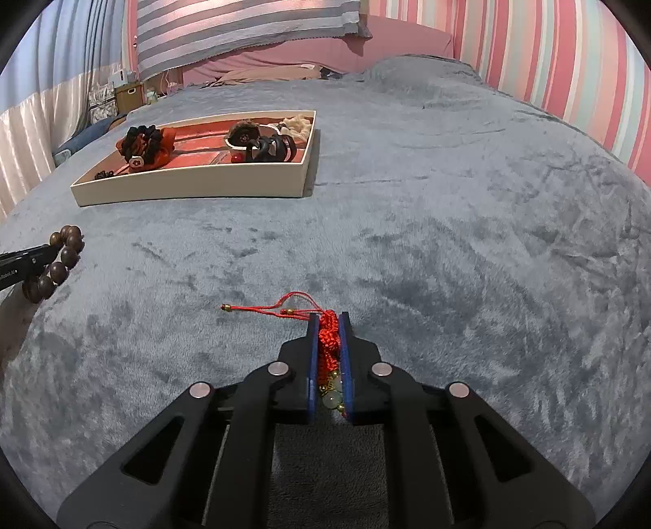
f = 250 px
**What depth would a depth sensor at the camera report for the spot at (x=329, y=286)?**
Around 14.6 centimetres.

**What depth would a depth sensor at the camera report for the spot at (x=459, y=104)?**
Around 46.0 centimetres.

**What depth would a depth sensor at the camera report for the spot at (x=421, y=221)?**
Around 19.1 centimetres.

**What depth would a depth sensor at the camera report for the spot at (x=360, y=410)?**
Around 6.1 centimetres.

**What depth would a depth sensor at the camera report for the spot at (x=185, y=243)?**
Around 17.1 centimetres.

